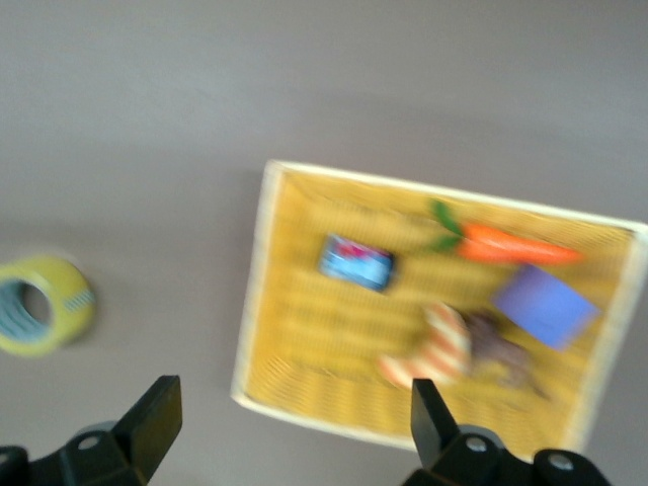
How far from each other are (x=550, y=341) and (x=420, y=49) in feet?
1.133

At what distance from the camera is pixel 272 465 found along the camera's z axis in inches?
20.88

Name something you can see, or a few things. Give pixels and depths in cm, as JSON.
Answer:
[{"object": "purple block", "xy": [544, 305], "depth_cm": 40.7}]

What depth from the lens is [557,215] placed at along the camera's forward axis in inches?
15.05

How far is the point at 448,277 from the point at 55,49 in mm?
524

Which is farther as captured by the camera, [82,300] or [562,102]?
[82,300]

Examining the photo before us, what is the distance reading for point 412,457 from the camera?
51.9 centimetres

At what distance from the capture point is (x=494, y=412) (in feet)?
1.597

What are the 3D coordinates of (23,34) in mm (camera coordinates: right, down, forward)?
(-342, -237, 440)

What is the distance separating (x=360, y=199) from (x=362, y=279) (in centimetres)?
8.8

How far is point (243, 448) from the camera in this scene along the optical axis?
1.729 feet

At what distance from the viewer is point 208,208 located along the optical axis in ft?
1.530

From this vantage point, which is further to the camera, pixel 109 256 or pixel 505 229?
pixel 109 256

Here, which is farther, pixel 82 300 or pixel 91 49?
pixel 82 300

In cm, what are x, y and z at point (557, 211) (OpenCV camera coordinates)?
(22.7, -3.3, 38.3)

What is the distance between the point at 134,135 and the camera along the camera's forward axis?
455 millimetres

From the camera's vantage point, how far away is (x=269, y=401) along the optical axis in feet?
1.476

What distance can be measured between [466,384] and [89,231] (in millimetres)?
506
